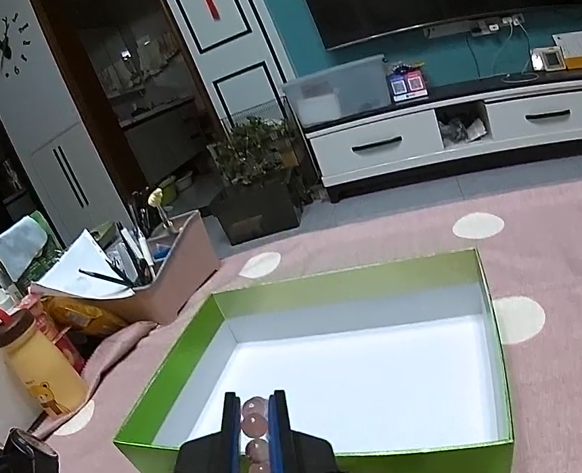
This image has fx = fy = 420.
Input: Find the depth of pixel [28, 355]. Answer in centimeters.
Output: Close to 40.8 cm.
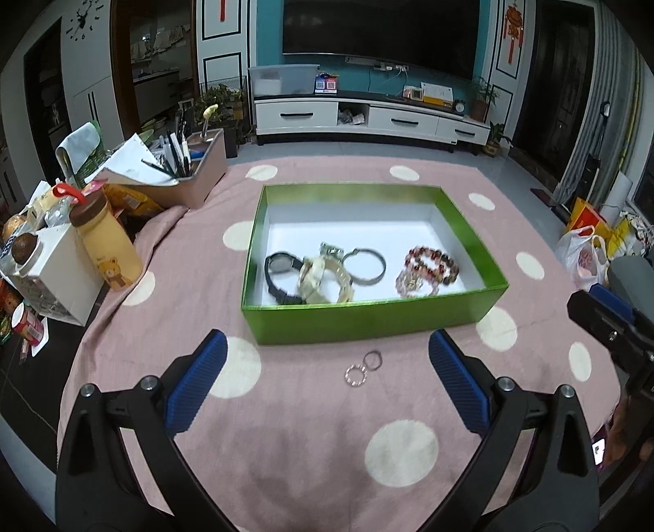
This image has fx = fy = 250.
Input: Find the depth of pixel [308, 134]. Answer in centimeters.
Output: Close to 174.5 cm.
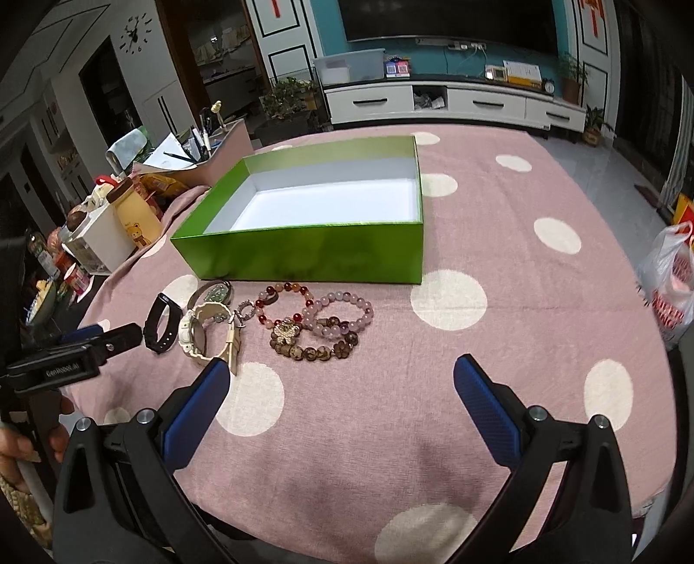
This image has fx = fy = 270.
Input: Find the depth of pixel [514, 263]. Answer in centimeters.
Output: Close to 23.9 cm.
